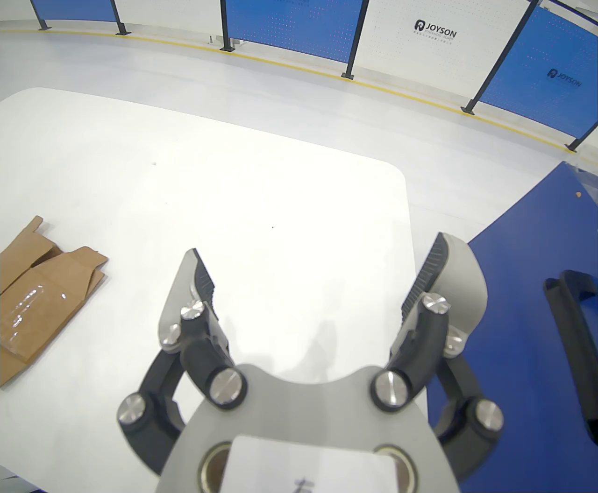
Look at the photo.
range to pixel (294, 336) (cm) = 25.6
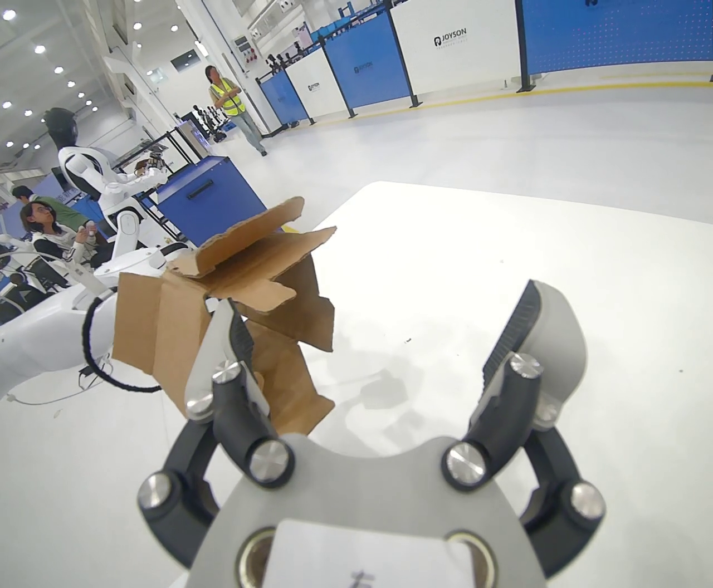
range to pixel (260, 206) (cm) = 137.8
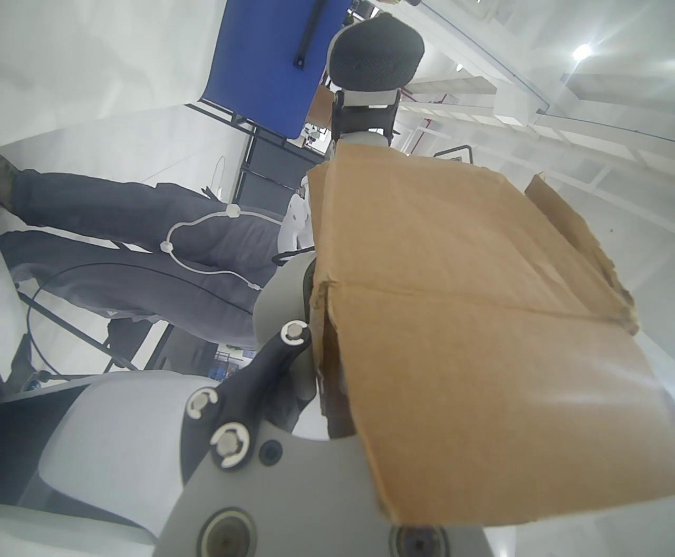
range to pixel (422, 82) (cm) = 630.1
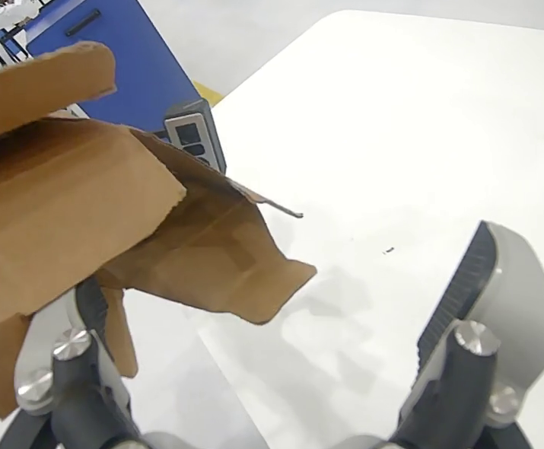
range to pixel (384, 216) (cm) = 40.8
